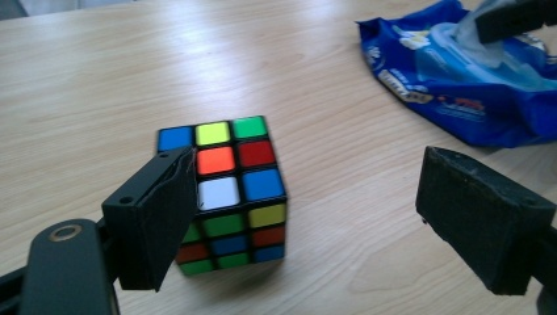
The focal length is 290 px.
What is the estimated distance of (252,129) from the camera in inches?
5.65

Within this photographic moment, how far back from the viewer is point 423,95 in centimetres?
23.3

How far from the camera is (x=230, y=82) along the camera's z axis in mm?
273

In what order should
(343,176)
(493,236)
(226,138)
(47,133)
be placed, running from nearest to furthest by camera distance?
(493,236), (226,138), (343,176), (47,133)

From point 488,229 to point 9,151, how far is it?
28.8 cm

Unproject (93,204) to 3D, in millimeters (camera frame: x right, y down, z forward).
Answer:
(-118, 30, 181)

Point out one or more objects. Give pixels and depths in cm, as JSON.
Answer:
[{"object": "colour cube", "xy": [227, 189], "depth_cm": 12.0}]

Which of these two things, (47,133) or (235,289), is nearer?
(235,289)

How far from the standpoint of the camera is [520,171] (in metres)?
0.20

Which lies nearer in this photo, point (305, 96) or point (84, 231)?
point (84, 231)

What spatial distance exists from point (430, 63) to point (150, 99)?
0.804 feet

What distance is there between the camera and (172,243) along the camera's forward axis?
83mm

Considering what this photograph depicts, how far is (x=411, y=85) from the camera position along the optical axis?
0.796 ft

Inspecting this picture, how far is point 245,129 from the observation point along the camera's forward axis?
143mm

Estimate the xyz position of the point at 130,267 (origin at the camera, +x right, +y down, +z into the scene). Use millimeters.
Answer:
(-37, 28, 72)

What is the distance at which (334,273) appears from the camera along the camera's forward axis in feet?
0.50

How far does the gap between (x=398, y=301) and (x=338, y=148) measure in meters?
0.11

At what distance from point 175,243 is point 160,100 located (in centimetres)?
20.0
